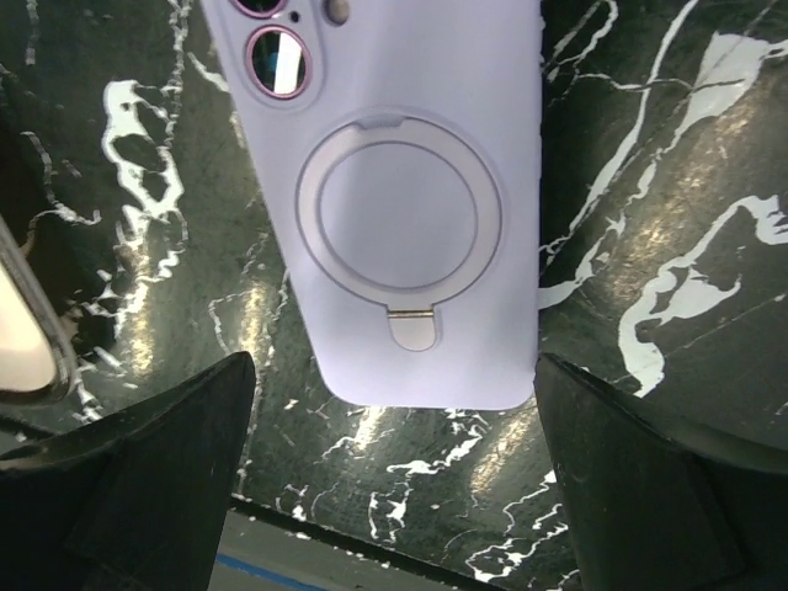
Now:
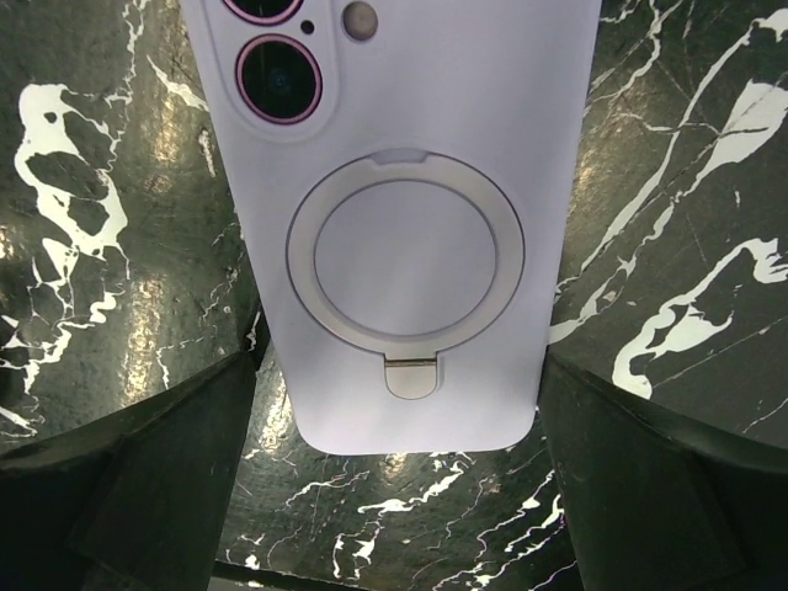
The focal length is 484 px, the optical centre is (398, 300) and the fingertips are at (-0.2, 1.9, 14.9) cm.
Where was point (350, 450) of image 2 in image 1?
[367, 400]
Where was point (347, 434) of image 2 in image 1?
[363, 384]
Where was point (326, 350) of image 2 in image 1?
[338, 301]
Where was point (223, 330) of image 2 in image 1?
[260, 285]
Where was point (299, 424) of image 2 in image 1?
[324, 376]
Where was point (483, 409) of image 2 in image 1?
[483, 365]
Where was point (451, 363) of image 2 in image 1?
[447, 316]
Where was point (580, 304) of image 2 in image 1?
[574, 265]
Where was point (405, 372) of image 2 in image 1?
[406, 323]
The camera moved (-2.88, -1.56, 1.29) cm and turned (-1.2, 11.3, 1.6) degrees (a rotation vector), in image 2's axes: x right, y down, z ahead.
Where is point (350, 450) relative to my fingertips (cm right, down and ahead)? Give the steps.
Same point in image 1: (367, 400)
Lens distortion: small
Corrected for the turn = (367, 400) rotated by (1.2, -11.3, -1.6) degrees = (272, 395)
Parallax in x = 272 − 350 = -78 px
Pixels from centre = 272 − 398 = -126 px
Depth = (focal length × move right − pixels from centre × move ahead) ÷ parallax = (484 × (-2.88) − (-126) × 1.29) ÷ (-78) = (-1393.92 − (-162.54)) ÷ (-78) = -1231.38 ÷ (-78) = 15.8 cm
Right of the camera = (x − centre x) × depth ÷ focal length = (350 − 398) × 15.8 ÷ 484 = -1.6 cm
Down from the camera = (y − centre y) × depth ÷ focal length = (450 − 300) × 15.8 ÷ 484 = 4.9 cm
From the fingertips = (right, down, depth) − fingertips = (-1.6, 4.9, 15.8) − (-0.2, 1.9, 14.9) = (-1.4, 3.0, 0.9) cm
Between the fingers? no
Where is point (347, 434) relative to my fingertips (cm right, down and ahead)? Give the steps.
Same point in image 1: (363, 384)
Lens distortion: small
Corrected for the turn = (363, 384) rotated by (1.2, -11.3, -1.6) degrees = (267, 379)
Parallax in x = 267 − 347 = -80 px
Pixels from centre = 267 − 398 = -131 px
Depth = (focal length × move right − pixels from centre × move ahead) ÷ parallax = (484 × (-2.88) − (-131) × 1.29) ÷ (-80) = (-1393.92 − (-168.99)) ÷ (-80) = -1224.93 ÷ (-80) = 15.3 cm
Right of the camera = (x − centre x) × depth ÷ focal length = (347 − 398) × 15.3 ÷ 484 = -1.6 cm
Down from the camera = (y − centre y) × depth ÷ focal length = (434 − 300) × 15.3 ÷ 484 = 4.2 cm
From the fingertips = (right, down, depth) − fingertips = (-1.6, 4.2, 15.3) − (-0.2, 1.9, 14.9) = (-1.4, 2.3, 0.4) cm
Between the fingers? maybe
